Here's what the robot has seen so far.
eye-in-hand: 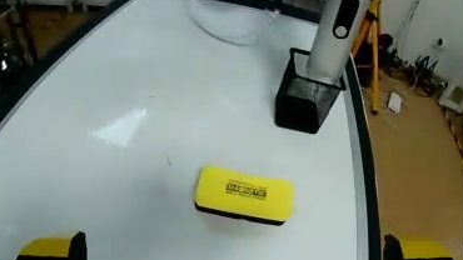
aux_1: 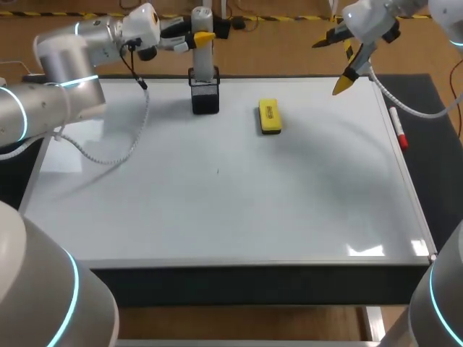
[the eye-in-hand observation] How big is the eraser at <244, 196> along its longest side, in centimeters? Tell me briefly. About 11.0 cm, I think.
